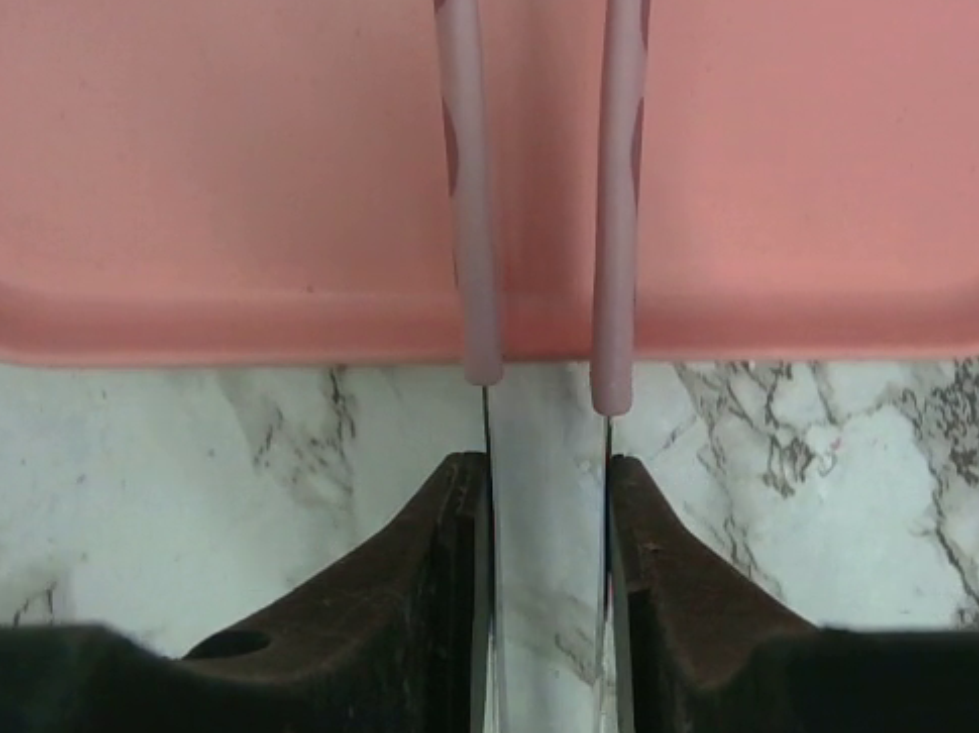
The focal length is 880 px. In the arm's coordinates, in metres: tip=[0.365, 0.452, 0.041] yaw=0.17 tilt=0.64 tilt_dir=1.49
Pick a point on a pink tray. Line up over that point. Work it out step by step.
Pink tray: pixel (93, 63)
Where the gripper would land: (537, 434)
Offset right in the picture ≈ -0.069 m
Offset up in the picture ≈ 0.067 m
Picture right, in the arm's axes = (cos(yaw), sin(yaw)) = (cos(0.17), sin(0.17)) = (0.986, 0.169)
Picture up, in the arm's axes = (-sin(yaw), cos(yaw)) = (-0.169, 0.986)
Move = offset right * picture right + offset up * picture up = -0.069 * (0.986, 0.169) + 0.067 * (-0.169, 0.986) = (-0.079, 0.054) m
Target = tip + move = (0.365, 0.452) + (-0.079, 0.054) = (0.286, 0.506) m
Distance to move = sqrt((-0.079)^2 + 0.054^2) = 0.096 m
Lined up before moving (within 0.02 m)? 0.096 >= 0.02, so no
